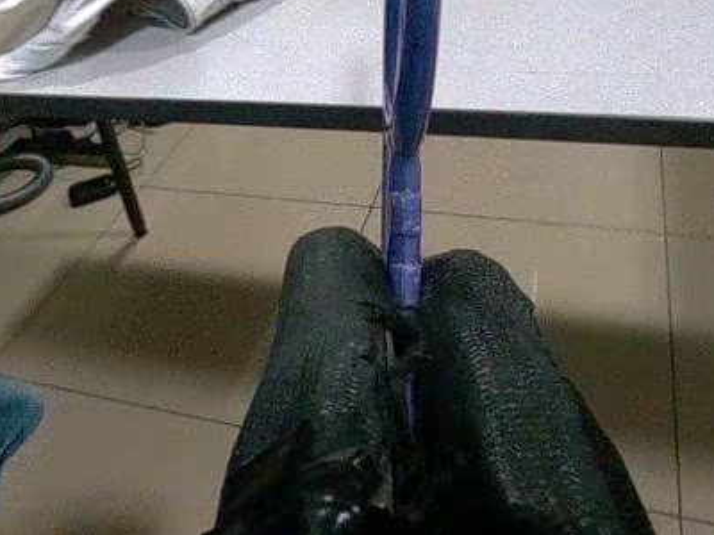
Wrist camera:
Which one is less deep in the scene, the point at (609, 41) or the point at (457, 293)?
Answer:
point at (457, 293)
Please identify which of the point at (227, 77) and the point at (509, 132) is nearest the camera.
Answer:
point at (509, 132)
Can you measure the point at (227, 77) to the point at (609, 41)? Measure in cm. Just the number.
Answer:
20.0
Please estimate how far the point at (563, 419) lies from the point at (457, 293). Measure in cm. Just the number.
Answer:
2.0
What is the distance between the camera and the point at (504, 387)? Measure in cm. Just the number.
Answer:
6.5
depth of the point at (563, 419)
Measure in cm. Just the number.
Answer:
6.4
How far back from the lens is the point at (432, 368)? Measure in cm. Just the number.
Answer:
7.1
